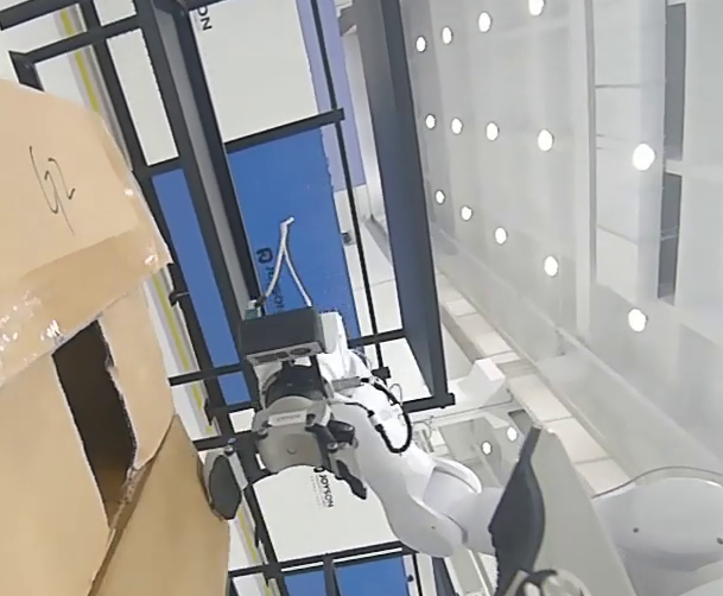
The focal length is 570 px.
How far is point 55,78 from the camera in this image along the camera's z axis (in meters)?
2.466

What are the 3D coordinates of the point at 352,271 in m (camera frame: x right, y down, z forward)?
(-0.061, -0.155, 3.527)

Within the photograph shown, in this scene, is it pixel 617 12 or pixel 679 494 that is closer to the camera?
pixel 679 494

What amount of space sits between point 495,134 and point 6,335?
22.490ft

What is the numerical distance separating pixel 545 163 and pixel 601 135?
670 millimetres

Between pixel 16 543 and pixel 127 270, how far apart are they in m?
0.186

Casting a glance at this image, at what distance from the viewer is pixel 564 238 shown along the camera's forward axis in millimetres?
6143

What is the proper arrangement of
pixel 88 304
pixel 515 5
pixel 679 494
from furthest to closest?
pixel 515 5 > pixel 679 494 > pixel 88 304

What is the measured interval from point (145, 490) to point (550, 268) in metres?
6.406

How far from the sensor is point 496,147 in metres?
6.665

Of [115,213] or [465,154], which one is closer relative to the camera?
[115,213]

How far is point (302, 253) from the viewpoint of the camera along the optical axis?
10.503 feet

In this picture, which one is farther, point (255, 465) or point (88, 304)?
point (255, 465)

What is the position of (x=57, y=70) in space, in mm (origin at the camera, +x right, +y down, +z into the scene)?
(-1337, -1024, 2512)

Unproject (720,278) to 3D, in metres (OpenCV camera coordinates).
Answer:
(2.778, -0.129, 5.009)

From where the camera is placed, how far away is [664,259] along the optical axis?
5.415 m

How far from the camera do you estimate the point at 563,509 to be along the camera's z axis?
0.109m

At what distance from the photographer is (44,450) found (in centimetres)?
22.3

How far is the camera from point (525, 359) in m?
6.477

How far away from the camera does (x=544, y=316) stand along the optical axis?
6637mm

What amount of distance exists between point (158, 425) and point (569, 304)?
6.339m

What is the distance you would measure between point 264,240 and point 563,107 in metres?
3.752

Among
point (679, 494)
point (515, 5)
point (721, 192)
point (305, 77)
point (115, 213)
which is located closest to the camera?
point (115, 213)
